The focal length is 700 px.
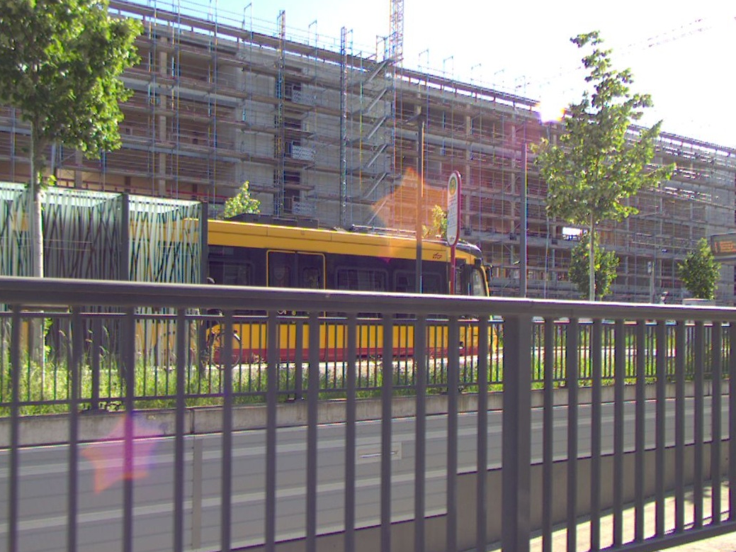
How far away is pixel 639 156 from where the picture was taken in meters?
13.7

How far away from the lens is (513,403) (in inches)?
89.8

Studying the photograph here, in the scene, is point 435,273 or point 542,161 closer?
point 542,161

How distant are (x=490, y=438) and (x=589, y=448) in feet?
6.98

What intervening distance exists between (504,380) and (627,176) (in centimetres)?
1229

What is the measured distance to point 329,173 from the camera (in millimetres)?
53223

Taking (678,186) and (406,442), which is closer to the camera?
(406,442)

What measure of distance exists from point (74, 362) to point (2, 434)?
164 centimetres

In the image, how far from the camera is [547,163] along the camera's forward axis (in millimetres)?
13889

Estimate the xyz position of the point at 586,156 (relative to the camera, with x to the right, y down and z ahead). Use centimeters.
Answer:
(410, -215, 1384)

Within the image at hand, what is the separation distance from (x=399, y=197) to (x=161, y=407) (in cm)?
5781

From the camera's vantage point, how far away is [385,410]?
8.96m

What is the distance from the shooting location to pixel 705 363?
3.04 metres

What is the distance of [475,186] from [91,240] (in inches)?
2103

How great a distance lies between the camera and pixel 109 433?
6.97m

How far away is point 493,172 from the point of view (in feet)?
239

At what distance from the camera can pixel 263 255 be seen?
49.9 feet

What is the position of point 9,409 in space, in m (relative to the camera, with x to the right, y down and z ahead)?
(-3.74, 1.32, 6.89)

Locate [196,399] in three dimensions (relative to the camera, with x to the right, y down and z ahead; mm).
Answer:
(-2093, 1439, 8277)

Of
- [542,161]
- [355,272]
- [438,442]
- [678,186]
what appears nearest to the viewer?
[438,442]

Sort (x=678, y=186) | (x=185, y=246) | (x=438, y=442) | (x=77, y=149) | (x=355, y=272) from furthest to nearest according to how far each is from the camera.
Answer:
(x=678, y=186) → (x=355, y=272) → (x=185, y=246) → (x=438, y=442) → (x=77, y=149)

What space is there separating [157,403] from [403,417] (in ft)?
10.8

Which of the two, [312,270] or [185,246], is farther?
[312,270]
